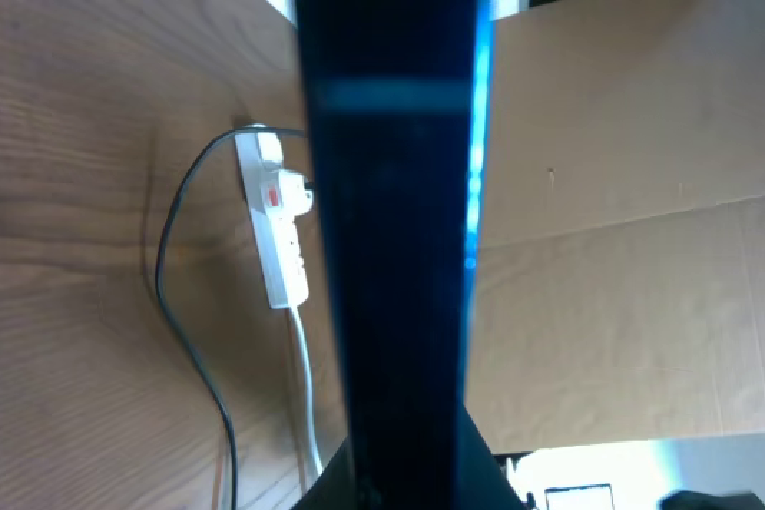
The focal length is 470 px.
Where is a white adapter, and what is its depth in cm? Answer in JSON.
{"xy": [280, 198], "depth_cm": 48.8}
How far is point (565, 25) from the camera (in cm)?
82.5
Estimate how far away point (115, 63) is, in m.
0.363
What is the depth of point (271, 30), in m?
0.652
